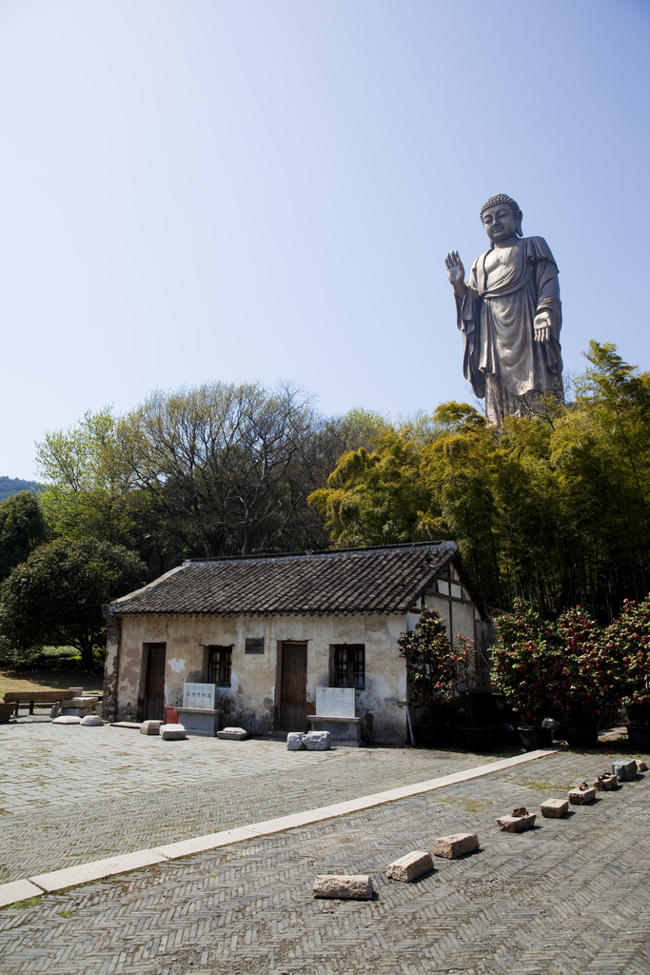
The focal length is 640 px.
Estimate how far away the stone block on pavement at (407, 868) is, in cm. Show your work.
Edge pixels: (389, 878), (431, 854)
Physical size ≈ 36.7 cm
Size in pixels = √((431 − 389)² + (878 − 854)²) = 48 px
Distance = focal length × physical size ÷ size in pixels = 640 × 36.7 ÷ 48 = 489.3 cm
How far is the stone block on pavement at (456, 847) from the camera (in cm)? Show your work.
Edge pixels: (432, 850), (478, 841)
Physical size ≈ 39.3 cm
Size in pixels = √((478 − 432)² + (850 − 841)²) = 47 px
Distance = focal length × physical size ÷ size in pixels = 640 × 39.3 ÷ 47 = 535.1 cm
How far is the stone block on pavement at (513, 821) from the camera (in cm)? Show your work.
Edge pixels: (496, 820), (535, 818)
Physical size ≈ 38.3 cm
Size in pixels = √((535 − 496)² + (820 − 818)²) = 39 px
Distance = focal length × physical size ÷ size in pixels = 640 × 38.3 ÷ 39 = 628.5 cm
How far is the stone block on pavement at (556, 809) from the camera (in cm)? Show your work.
Edge pixels: (540, 808), (569, 808)
Physical size ≈ 30.9 cm
Size in pixels = 569 − 540 = 29 px
Distance = focal length × physical size ÷ size in pixels = 640 × 30.9 ÷ 29 = 681.9 cm
